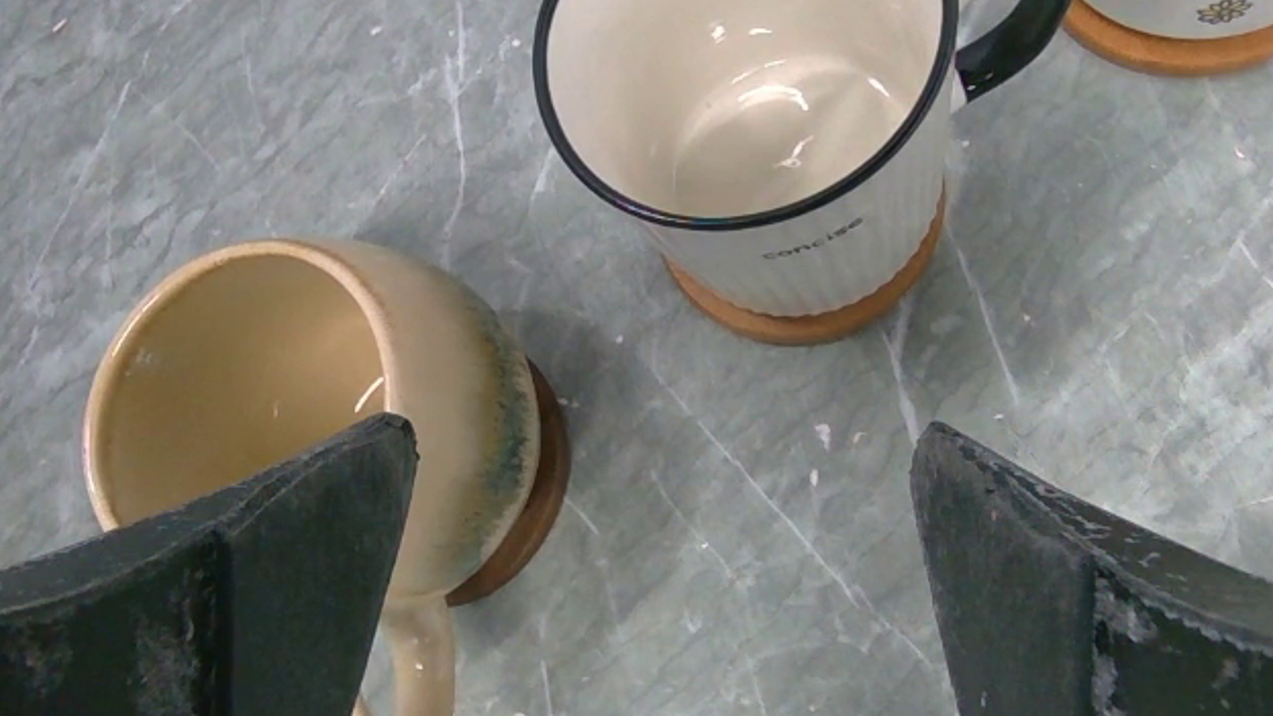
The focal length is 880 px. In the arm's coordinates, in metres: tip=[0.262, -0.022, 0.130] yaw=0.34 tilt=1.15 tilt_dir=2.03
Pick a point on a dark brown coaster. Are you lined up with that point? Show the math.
Dark brown coaster: at (788, 331)
Where the gripper would land if it went straight down: (779, 483)
Error right in the image: about 0.005 m
Error up in the image: about 0.044 m
Image right, in the arm's axes = (cos(yaw), sin(yaw)) = (cos(0.34), sin(0.34)) = (0.943, 0.333)
Image up, in the arm's axes = (-sin(yaw), cos(yaw)) = (-0.333, 0.943)
Move = error right * image right + error up * image up = 0.005 * (0.943, 0.333) + 0.044 * (-0.333, 0.943) = (-0.010, 0.043) m
New position = tip + move = (0.262, -0.022) + (-0.010, 0.043) = (0.252, 0.021) m
Length of the move = sqrt((-0.010)^2 + 0.043^2) = 0.044 m
Lined up (within 0.02 m)? 0.044 >= 0.02, so no
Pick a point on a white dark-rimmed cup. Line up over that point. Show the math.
White dark-rimmed cup: at (751, 76)
Where the gripper would land if it went straight down: (779, 483)
Error right in the image: about 0.003 m
Error up in the image: about 0.106 m
Image right, in the arm's axes = (cos(yaw), sin(yaw)) = (cos(0.34), sin(0.34)) = (0.943, 0.333)
Image up, in the arm's axes = (-sin(yaw), cos(yaw)) = (-0.333, 0.943)
Move = error right * image right + error up * image up = 0.003 * (0.943, 0.333) + 0.106 * (-0.333, 0.943) = (-0.032, 0.101) m
New position = tip + move = (0.262, -0.022) + (-0.032, 0.101) = (0.230, 0.079) m
Length of the move = sqrt((-0.032)^2 + 0.101^2) = 0.106 m
Lined up to begin with (within 0.02 m)? 0.106 >= 0.02, so no
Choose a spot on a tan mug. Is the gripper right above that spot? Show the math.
Tan mug: at (290, 337)
Where the gripper would land if it went straight down: (779, 483)
Error right in the image: about -0.130 m
Error up in the image: about 0.037 m
Image right, in the arm's axes = (cos(yaw), sin(yaw)) = (cos(0.34), sin(0.34)) = (0.943, 0.333)
Image up, in the arm's axes = (-sin(yaw), cos(yaw)) = (-0.333, 0.943)
Move = error right * image right + error up * image up = -0.130 * (0.943, 0.333) + 0.037 * (-0.333, 0.943) = (-0.135, -0.008) m
New position = tip + move = (0.262, -0.022) + (-0.135, -0.008) = (0.127, -0.030) m
Length of the move = sqrt((-0.135)^2 + (-0.008)^2) = 0.135 m
Lined up (within 0.02 m)? 0.135 >= 0.02, so no
